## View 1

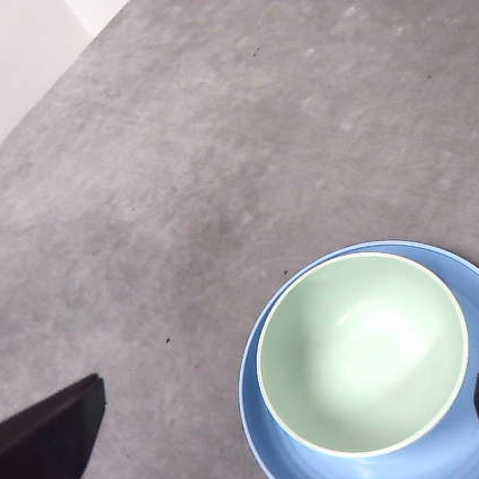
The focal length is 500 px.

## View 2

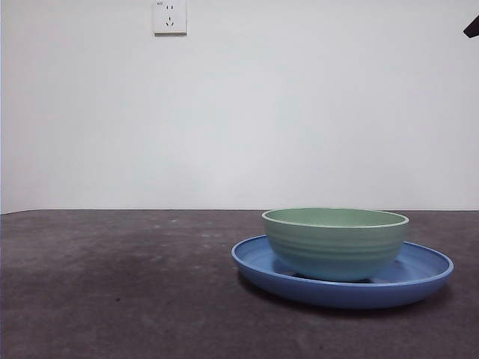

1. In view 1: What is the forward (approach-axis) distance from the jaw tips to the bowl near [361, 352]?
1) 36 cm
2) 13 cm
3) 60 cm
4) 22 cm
4)
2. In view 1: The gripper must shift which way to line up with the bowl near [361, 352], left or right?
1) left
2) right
2)
